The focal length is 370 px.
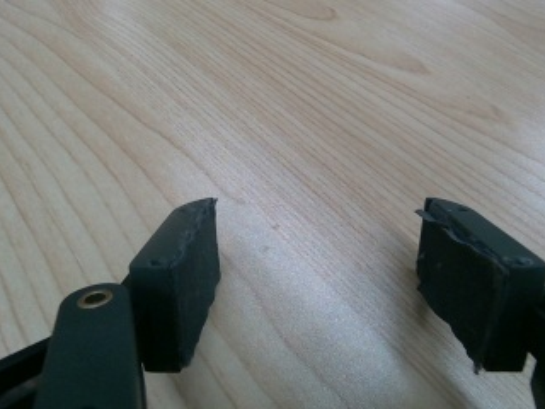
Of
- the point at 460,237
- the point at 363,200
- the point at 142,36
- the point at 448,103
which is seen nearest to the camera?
the point at 460,237

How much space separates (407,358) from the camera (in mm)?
94

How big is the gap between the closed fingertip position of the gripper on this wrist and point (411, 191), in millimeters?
34

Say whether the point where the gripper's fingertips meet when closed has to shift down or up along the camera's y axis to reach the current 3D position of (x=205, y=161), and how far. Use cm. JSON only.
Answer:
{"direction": "up", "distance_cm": 2.2}

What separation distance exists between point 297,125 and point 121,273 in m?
0.077

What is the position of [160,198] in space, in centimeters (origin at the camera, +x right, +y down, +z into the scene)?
(-3.6, -0.2, 12.3)

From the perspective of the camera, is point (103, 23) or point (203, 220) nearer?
point (203, 220)

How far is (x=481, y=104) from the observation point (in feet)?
0.453

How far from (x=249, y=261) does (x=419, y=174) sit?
0.210ft

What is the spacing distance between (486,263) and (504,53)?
0.129 metres

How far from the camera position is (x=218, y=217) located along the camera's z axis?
0.387ft

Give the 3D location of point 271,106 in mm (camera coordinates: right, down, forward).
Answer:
(0, -37, 142)

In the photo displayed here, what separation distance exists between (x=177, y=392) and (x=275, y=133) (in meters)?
0.087

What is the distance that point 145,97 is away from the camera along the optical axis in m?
0.147

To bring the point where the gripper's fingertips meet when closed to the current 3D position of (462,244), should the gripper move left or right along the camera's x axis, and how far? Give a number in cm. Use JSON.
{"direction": "right", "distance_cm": 2.4}

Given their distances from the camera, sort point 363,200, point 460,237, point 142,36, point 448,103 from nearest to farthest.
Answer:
1. point 460,237
2. point 363,200
3. point 448,103
4. point 142,36

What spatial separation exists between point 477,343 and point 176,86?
134 mm

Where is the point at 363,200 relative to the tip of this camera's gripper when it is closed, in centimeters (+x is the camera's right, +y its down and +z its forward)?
(1.6, -0.8, 0.7)

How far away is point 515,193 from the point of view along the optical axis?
0.386 feet

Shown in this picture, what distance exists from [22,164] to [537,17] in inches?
8.78

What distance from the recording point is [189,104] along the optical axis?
14.4 centimetres

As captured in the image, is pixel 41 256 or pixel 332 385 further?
pixel 41 256

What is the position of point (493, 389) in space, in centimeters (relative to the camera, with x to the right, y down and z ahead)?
(5.5, 4.6, 9.0)

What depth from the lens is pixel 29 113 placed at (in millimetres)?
145

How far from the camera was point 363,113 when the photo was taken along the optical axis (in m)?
0.138

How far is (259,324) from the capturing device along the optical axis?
101 millimetres
